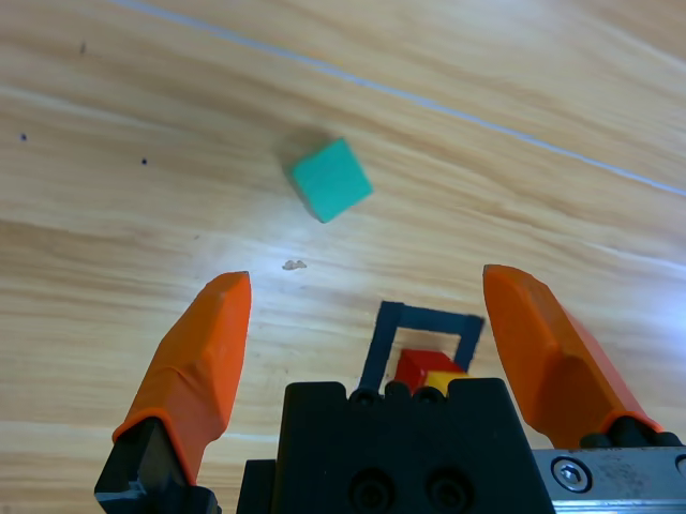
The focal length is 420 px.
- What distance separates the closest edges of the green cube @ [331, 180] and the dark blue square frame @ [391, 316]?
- 98 millimeters
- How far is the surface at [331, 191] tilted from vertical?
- 89 deg
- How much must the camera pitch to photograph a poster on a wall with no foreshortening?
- 69 deg
